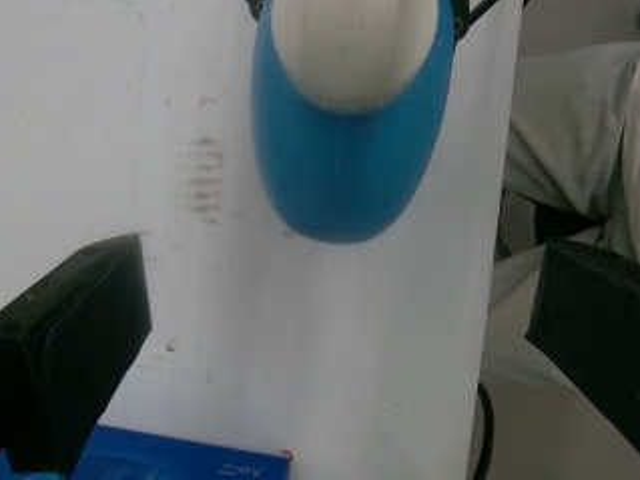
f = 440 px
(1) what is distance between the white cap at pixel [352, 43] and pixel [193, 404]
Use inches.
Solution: around 14.2 in
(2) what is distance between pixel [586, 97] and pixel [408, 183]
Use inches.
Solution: around 16.5 in
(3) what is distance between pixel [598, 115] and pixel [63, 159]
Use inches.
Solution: around 20.0 in
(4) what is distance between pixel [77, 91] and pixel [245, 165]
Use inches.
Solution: around 6.5 in
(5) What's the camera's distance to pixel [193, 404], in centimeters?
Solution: around 37.3 cm
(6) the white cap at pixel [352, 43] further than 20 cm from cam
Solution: no
